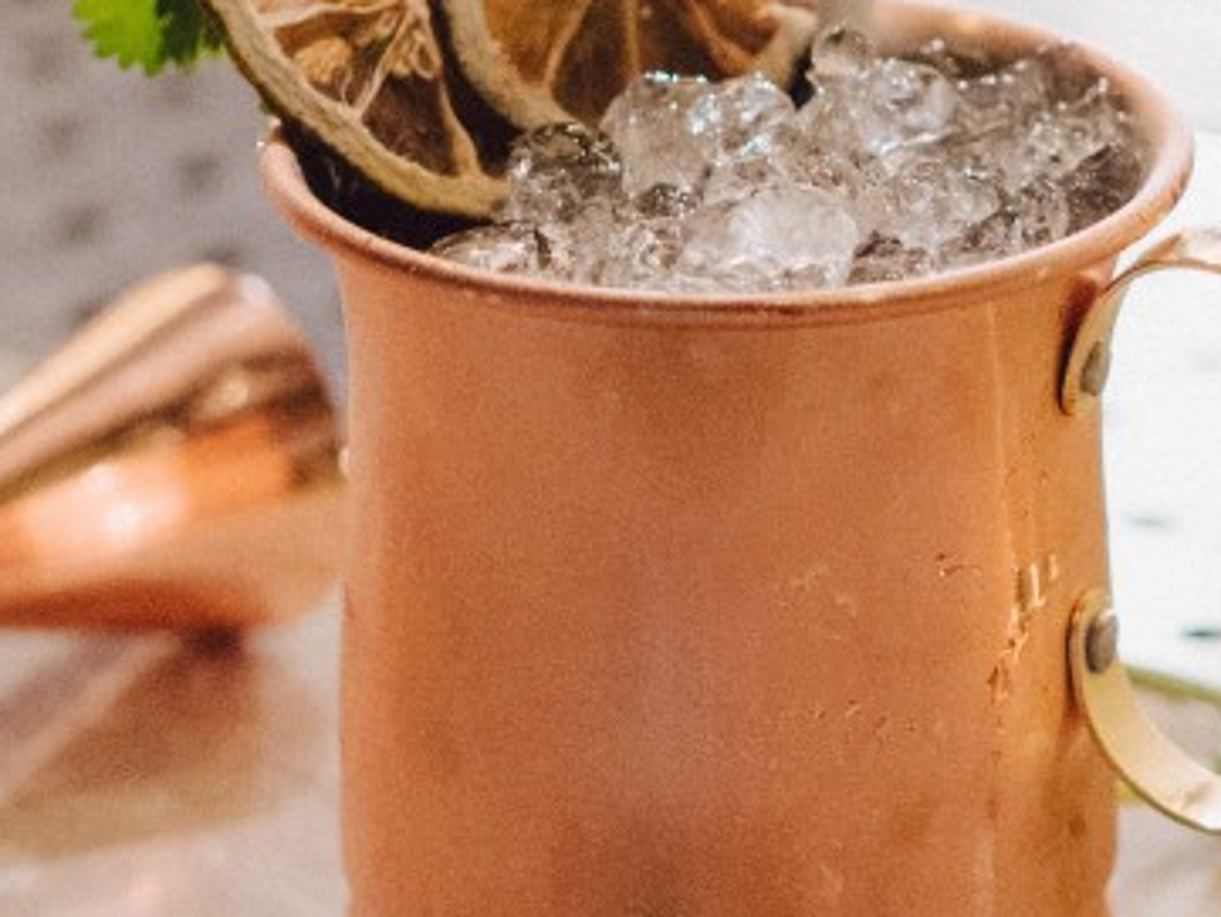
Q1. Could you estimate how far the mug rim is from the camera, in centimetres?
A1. 49.4 cm

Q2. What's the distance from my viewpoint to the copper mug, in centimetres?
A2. 50.9 cm

